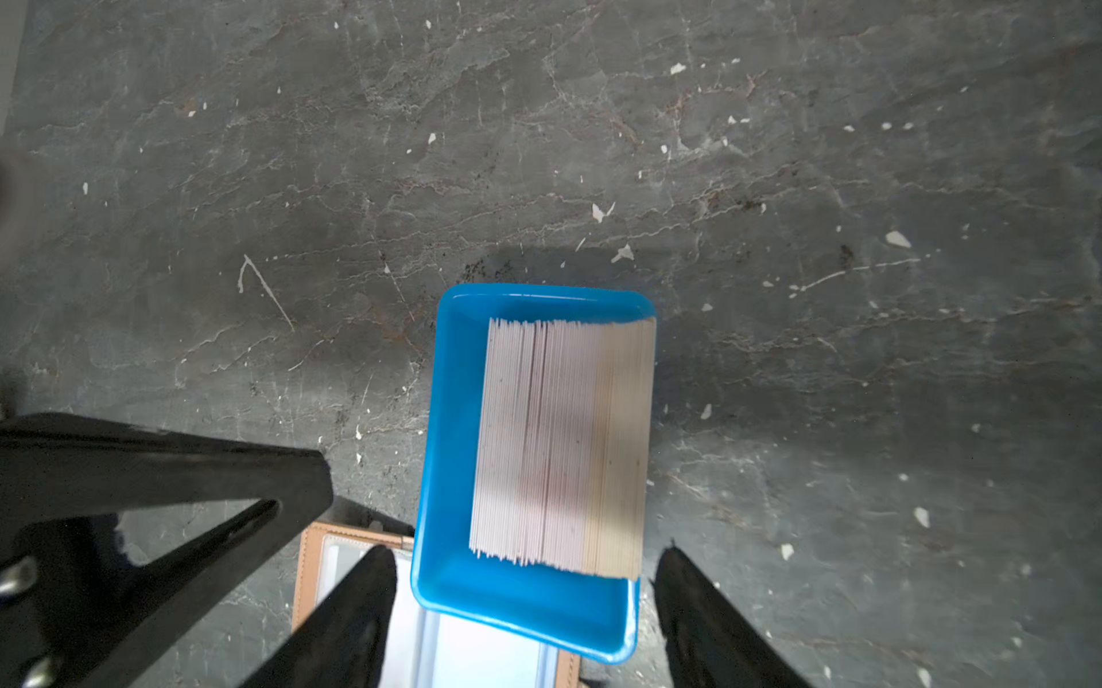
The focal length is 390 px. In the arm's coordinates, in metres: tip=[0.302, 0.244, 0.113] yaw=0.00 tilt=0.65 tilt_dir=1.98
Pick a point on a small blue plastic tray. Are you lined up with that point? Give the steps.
Small blue plastic tray: pixel (571, 610)
Going straight down, the gripper lands at: (572, 508)
Gap right in the image ≈ -0.005 m
Gap up in the image ≈ -0.044 m
Image right, in the arm's axes = (cos(yaw), sin(yaw)) = (cos(0.00), sin(0.00)) = (1.000, 0.000)
Image up, in the arm's axes = (-sin(yaw), cos(yaw)) = (0.000, 1.000)
Move = gap right × image right + gap up × image up = -0.005 × (1.000, 0.000) + (-0.044) × (0.000, 1.000) = (-0.005, -0.044) m
Target = tip + move = (0.302, 0.244) + (-0.005, -0.044) = (0.297, 0.200) m
Length of the move = √((-0.005)² + (-0.044)²) = 0.044 m
Lined up (within 0.02 m)? 0.044 ≥ 0.02, so no
